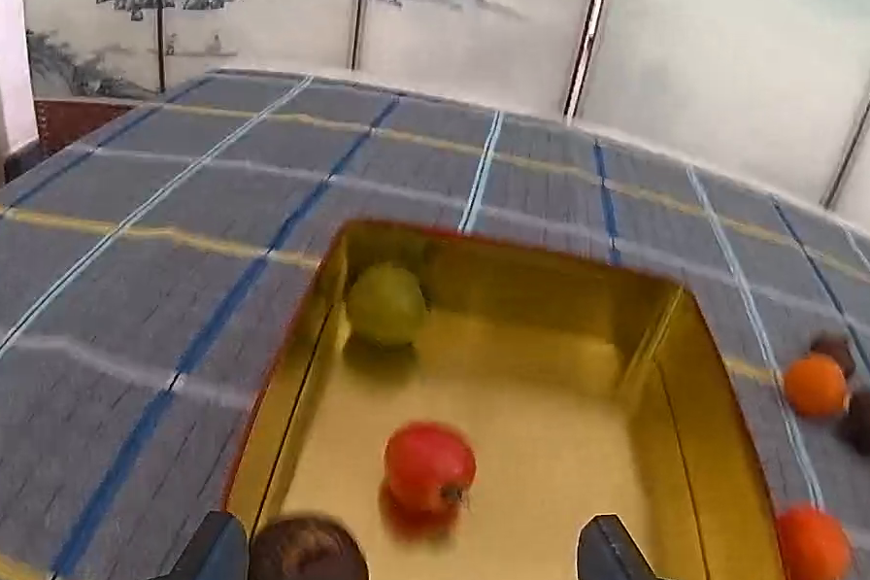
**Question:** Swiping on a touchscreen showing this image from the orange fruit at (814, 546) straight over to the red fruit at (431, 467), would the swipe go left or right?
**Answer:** left

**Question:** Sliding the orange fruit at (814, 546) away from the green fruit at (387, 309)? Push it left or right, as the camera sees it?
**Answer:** right

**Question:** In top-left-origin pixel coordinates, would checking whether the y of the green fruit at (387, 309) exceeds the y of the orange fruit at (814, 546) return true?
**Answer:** no

